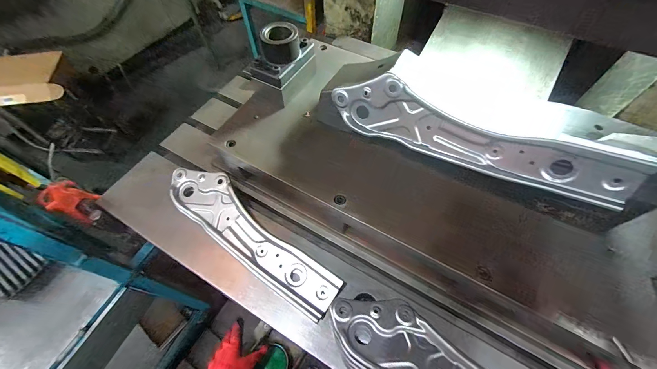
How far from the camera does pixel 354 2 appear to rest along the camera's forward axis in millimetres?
823

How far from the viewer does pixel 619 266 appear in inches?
16.79

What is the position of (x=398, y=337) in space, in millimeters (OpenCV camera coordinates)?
(106, 233, 425)

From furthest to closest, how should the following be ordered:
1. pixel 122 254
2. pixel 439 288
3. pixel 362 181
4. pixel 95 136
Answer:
pixel 95 136, pixel 122 254, pixel 362 181, pixel 439 288

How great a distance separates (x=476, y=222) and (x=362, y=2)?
2.292 feet

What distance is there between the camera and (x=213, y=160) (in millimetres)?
659

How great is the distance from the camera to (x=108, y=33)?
2.03 m

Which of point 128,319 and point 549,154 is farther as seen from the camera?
point 128,319

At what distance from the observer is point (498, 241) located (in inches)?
18.14

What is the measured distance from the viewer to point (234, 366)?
0.48 m

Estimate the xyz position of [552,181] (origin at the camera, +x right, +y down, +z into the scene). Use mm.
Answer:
(317, -4, 396)

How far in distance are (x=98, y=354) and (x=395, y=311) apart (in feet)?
2.95

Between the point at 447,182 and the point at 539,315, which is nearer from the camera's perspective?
the point at 539,315

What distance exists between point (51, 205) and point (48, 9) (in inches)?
81.71

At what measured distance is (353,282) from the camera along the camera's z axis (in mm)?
538

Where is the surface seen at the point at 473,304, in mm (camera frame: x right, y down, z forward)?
(232, 193, 450)

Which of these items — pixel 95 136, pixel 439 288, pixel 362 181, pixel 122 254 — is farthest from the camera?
pixel 95 136

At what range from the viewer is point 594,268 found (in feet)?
1.41

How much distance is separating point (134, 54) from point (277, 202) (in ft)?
8.06

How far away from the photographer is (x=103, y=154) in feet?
6.44

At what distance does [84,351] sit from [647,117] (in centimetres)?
152.9

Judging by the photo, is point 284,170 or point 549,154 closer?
point 549,154

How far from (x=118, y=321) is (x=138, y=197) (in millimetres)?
432
